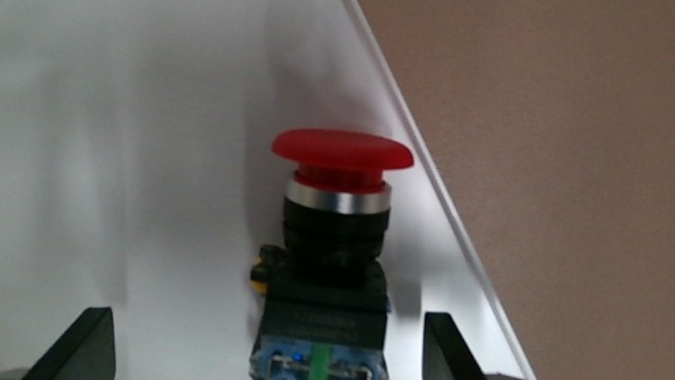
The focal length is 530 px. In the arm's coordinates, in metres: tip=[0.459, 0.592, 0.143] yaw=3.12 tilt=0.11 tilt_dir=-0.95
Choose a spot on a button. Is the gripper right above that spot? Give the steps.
Button: at (327, 274)
Where the gripper would land: (273, 324)
Gap right in the image ≈ 0.018 m
Gap up in the image ≈ 0.021 m
Image right, in the arm's axes = (cos(yaw), sin(yaw)) = (cos(3.12), sin(3.12)) = (-1.000, 0.022)
Image up, in the arm's axes = (-sin(yaw), cos(yaw)) = (-0.022, -1.000)
Move = gap right × image right + gap up × image up = 0.018 × (-1.000, 0.022) + 0.021 × (-0.022, -1.000) = (-0.018, -0.021) m
Target = tip + move = (0.459, 0.592) + (-0.018, -0.021) = (0.441, 0.571) m
Distance to move = √((-0.018)² + (-0.021)²) = 0.028 m
Lined up (within 0.02 m)? 0.028 ≥ 0.02, so no
